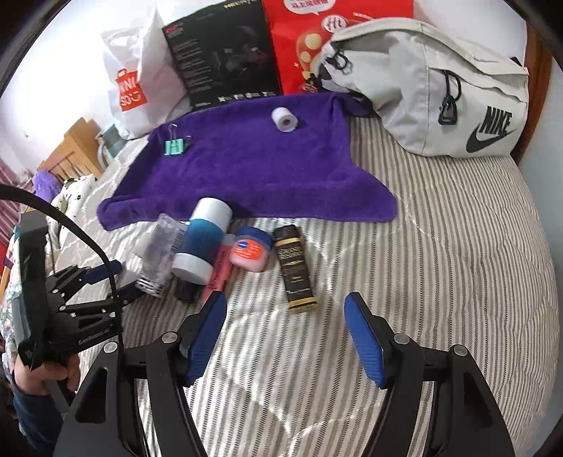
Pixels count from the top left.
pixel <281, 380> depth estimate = 142 mm
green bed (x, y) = not in the image
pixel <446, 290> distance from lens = 151 mm
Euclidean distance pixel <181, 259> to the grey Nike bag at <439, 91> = 308 mm
